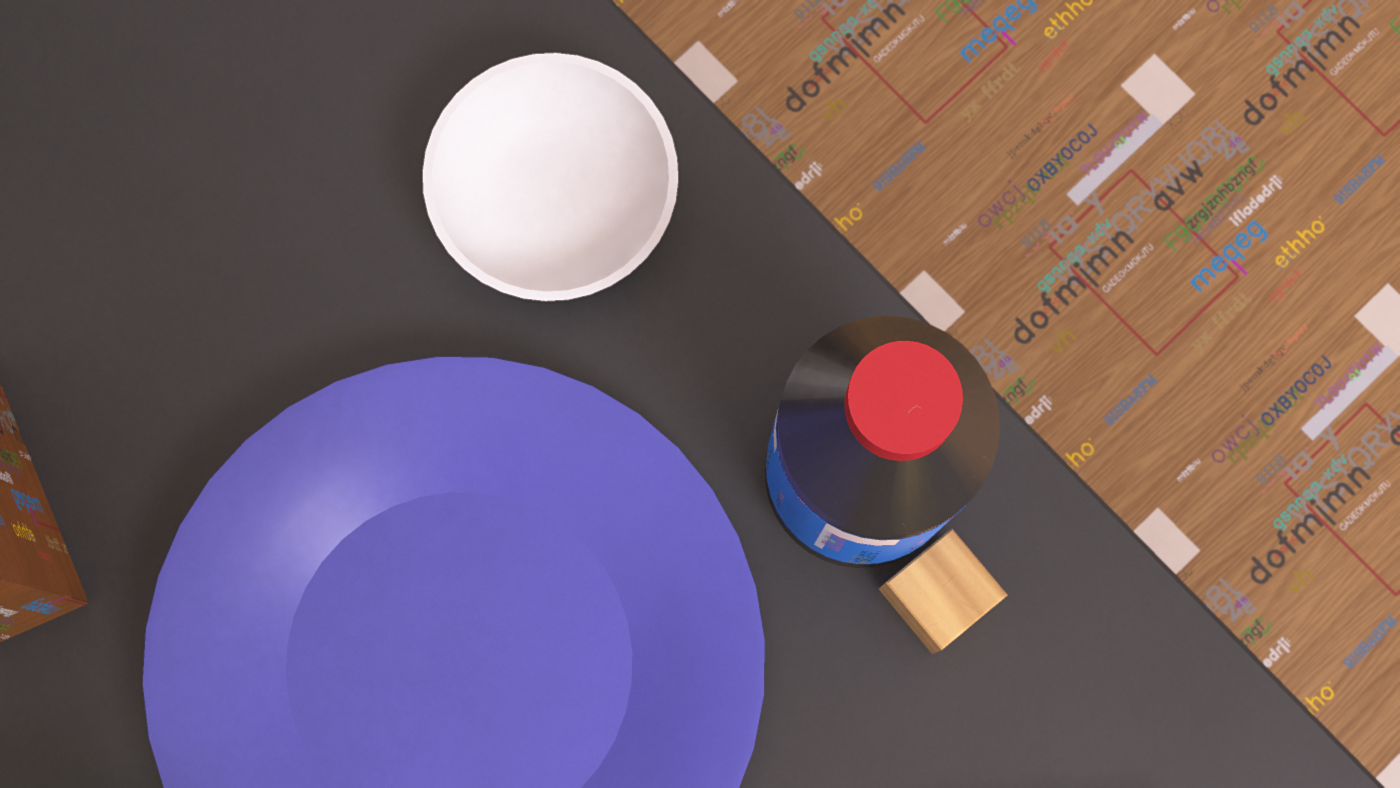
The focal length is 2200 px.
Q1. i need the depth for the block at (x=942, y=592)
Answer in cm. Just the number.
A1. 69.0

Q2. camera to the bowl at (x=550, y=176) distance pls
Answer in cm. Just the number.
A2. 73.5

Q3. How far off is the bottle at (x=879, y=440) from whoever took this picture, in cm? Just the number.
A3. 57.2

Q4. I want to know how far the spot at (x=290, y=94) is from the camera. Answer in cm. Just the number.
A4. 74.4

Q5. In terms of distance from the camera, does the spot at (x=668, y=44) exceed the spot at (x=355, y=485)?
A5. Yep.

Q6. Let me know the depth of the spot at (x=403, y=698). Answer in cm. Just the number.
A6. 70.6

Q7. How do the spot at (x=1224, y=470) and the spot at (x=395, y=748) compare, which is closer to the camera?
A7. spot at (x=395, y=748)

